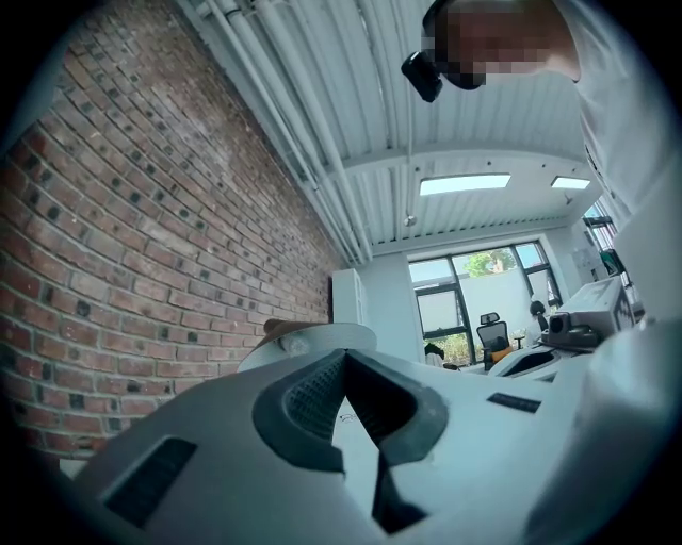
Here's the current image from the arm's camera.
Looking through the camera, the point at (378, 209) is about 2.43 m away.
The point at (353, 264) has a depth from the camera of 3.37 m.
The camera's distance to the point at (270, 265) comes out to 0.92 m.
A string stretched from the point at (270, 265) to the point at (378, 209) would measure 2.04 m.
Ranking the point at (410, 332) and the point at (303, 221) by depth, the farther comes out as the point at (410, 332).
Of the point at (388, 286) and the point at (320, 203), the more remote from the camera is the point at (388, 286).
